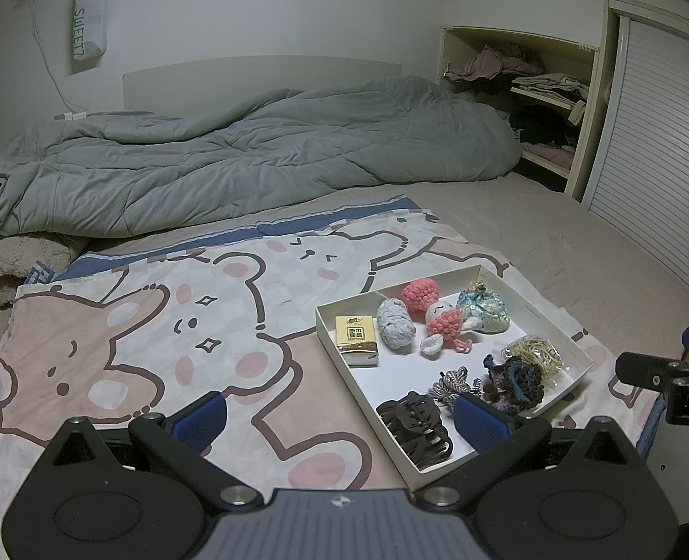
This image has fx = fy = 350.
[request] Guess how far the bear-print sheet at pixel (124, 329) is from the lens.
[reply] Approximately 0.474 metres.
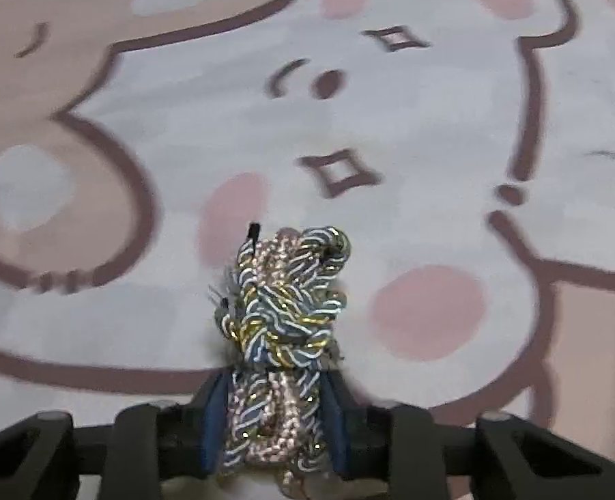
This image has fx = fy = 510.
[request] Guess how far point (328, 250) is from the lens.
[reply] Approximately 0.151 metres.
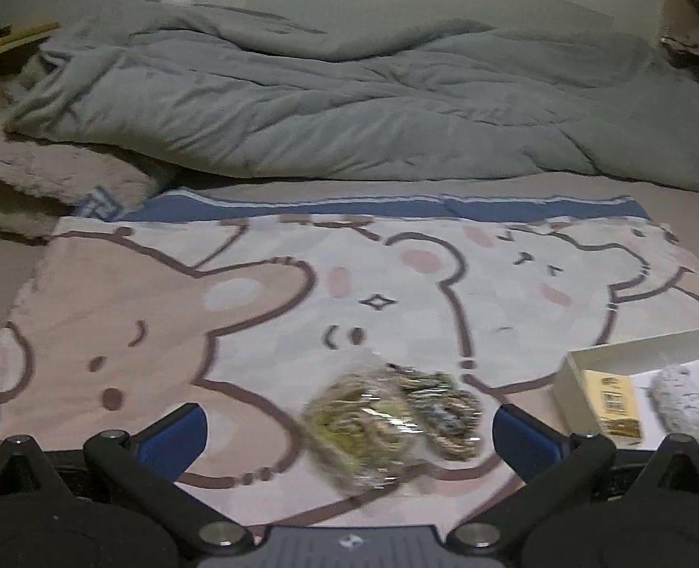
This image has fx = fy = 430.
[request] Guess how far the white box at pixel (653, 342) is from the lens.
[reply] Approximately 0.357 metres.
